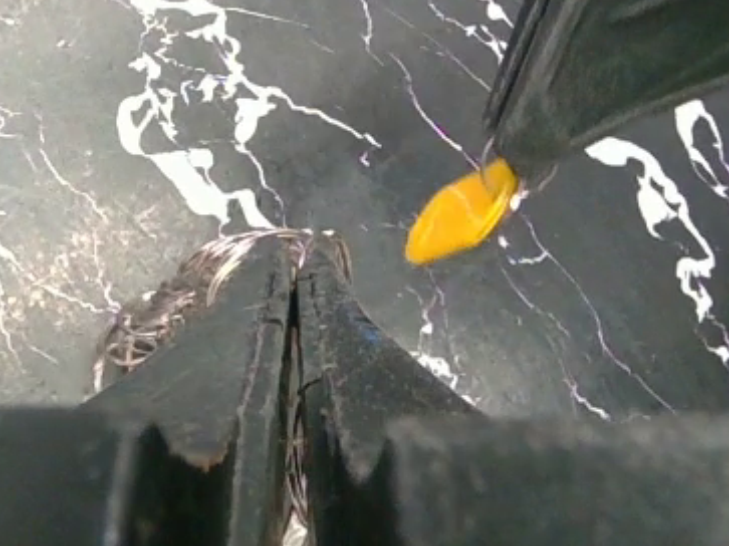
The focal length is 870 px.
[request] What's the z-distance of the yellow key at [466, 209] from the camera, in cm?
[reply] Approximately 19.4 cm.
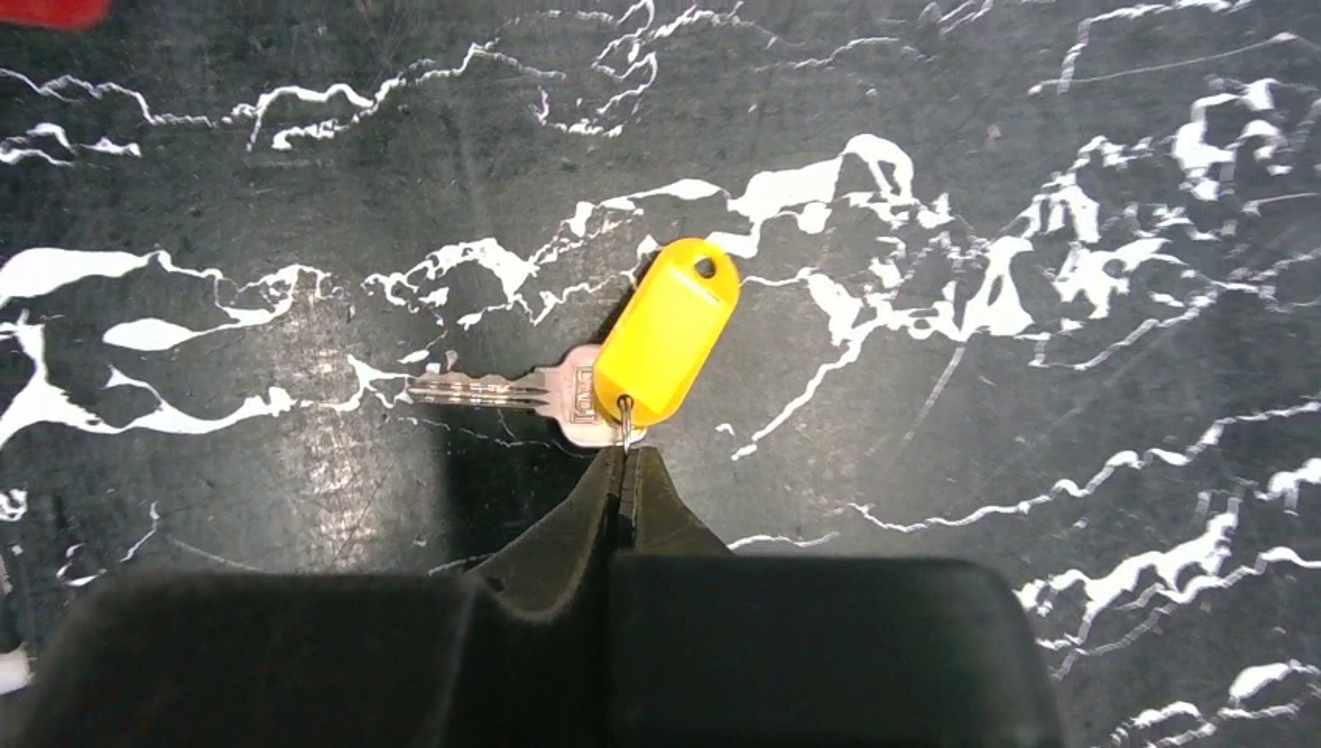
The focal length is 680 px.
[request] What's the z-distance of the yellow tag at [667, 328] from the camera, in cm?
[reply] Approximately 15.0 cm.
